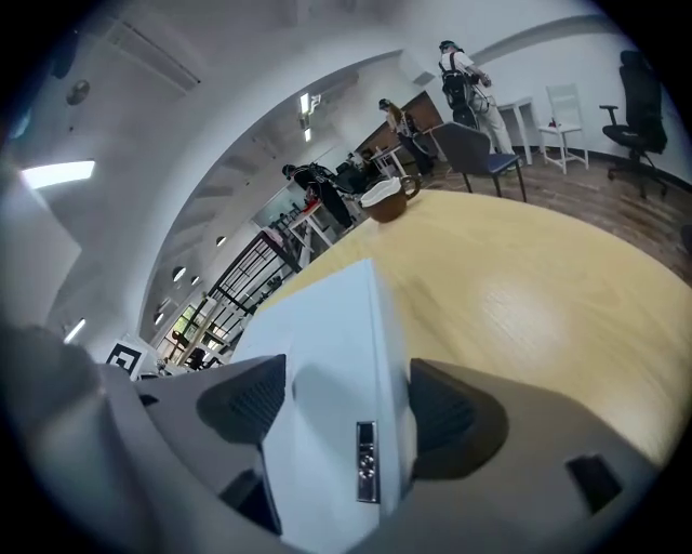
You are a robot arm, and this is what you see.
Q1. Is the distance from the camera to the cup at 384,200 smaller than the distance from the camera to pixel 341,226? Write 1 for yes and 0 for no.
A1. 1

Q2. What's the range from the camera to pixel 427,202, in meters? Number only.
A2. 0.316

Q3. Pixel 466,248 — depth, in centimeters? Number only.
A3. 18.1

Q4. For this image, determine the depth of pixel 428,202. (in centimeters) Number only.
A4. 31.3

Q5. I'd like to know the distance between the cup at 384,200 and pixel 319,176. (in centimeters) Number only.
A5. 269.1

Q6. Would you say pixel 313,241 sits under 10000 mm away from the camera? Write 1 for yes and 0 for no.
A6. 1

